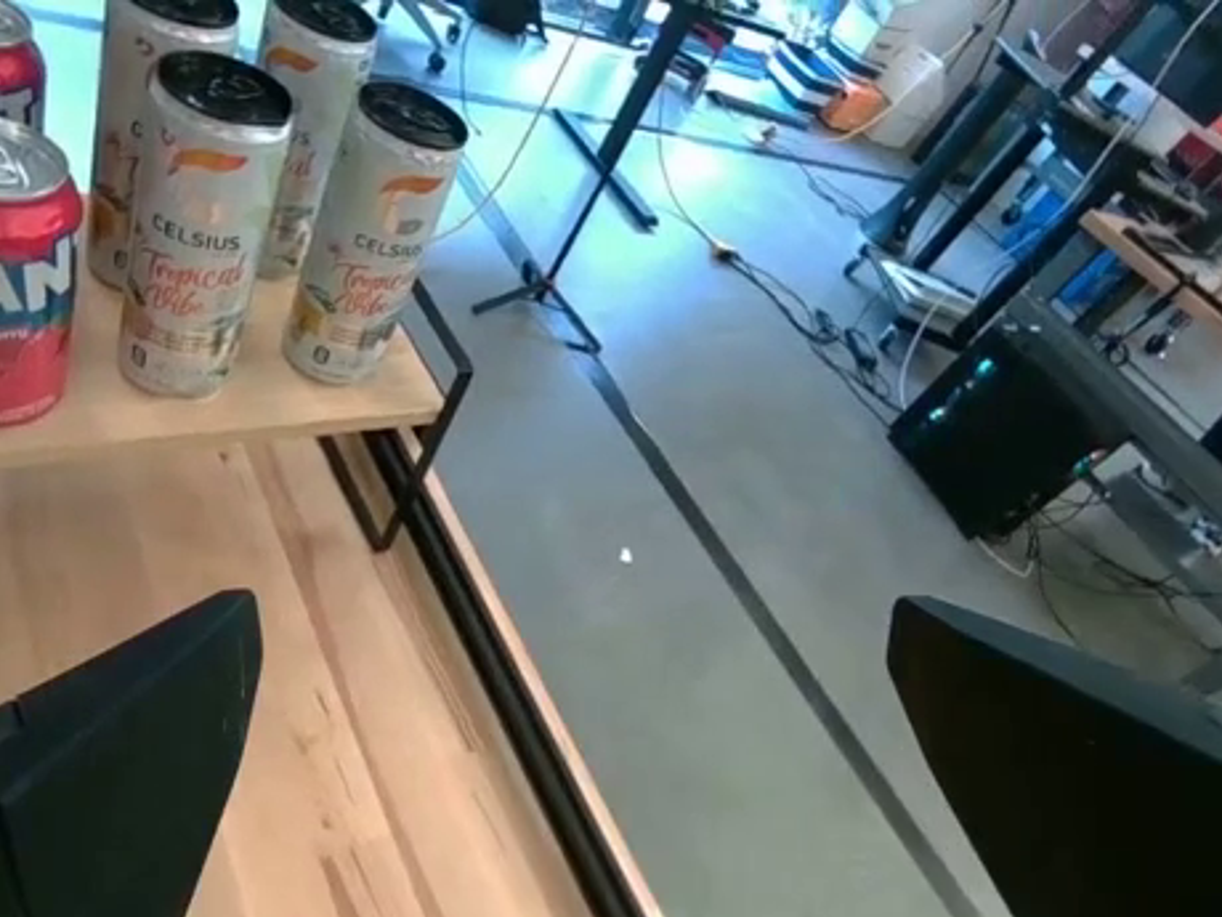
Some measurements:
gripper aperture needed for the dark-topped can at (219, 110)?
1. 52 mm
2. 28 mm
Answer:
1. 52 mm
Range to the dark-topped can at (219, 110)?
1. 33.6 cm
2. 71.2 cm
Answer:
1. 33.6 cm
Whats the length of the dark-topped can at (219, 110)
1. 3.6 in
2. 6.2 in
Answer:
2. 6.2 in
